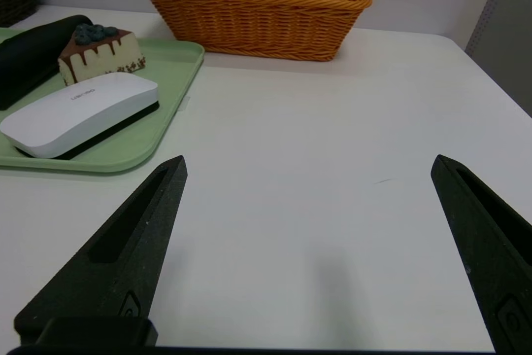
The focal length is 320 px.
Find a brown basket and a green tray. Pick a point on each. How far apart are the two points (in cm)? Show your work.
Brown basket: pixel (296, 30), depth ≈ 40.8 cm
Green tray: pixel (173, 55), depth ≈ 42.5 cm
Gap in the image plane ≈ 16.5 cm
Depth gap = 42.5 - 40.8 = 1.7 cm
Straight-line distance = √(gap in the image plane² + depth gap²) = √(16.5² + 1.7²) = 16.6 cm
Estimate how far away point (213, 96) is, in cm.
35.7
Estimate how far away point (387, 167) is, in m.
0.29
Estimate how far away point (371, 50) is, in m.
0.49
